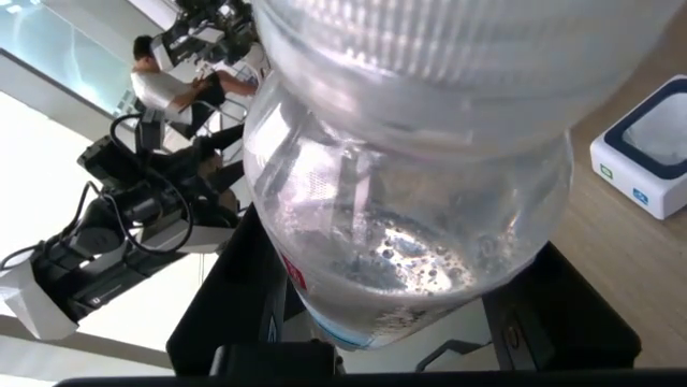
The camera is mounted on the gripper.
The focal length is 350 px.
### Tell which is farther away: point x=637, y=298 or point x=106, y=225.
point x=106, y=225

### Give the depth of point x=592, y=128 relative to the camera. I need it in cm. Number only.
46.6

### Would point x=655, y=84 be more than 20 centimetres from the camera in this shot? Reply YES or NO.
YES

### What is the direct line distance between point x=655, y=84 and point x=637, y=298 (cm)? Number only.
28.6

